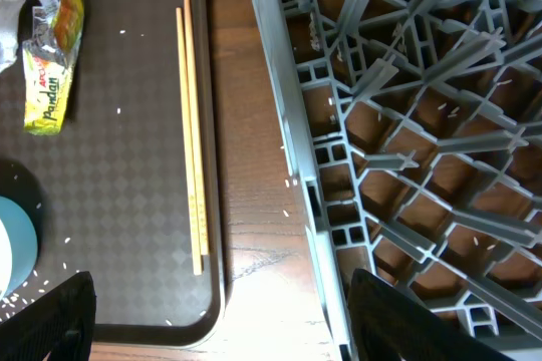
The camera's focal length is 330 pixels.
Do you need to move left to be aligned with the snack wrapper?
Yes.
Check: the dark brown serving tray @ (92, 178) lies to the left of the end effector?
Yes.
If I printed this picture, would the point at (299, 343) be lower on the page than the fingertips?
Yes.
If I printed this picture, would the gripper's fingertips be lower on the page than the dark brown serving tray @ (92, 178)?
Yes.
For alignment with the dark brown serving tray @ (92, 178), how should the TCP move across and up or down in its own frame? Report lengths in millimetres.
129 to the left and 60 down
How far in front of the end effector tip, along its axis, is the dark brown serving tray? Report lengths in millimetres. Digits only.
214
